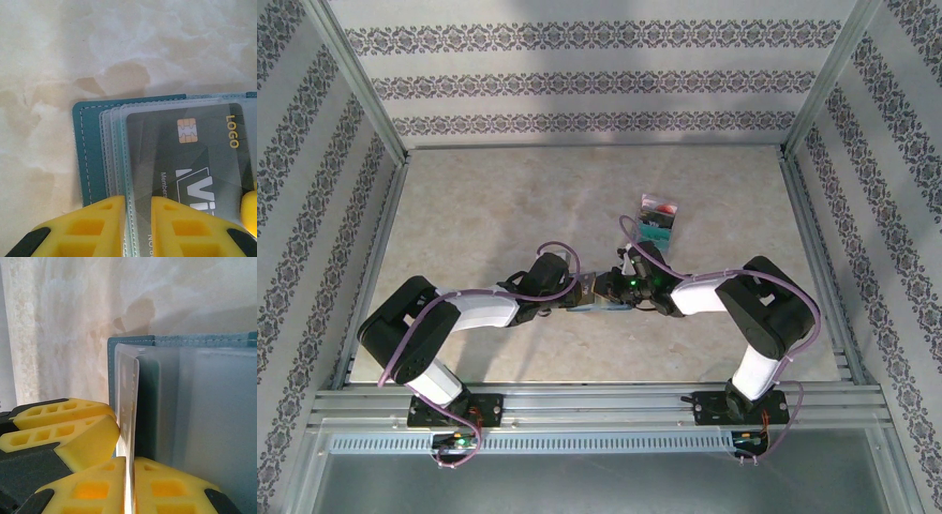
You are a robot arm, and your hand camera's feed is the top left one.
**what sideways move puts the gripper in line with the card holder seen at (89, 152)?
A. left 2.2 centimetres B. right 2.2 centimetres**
A

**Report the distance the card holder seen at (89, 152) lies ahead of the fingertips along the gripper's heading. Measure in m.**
0.012 metres

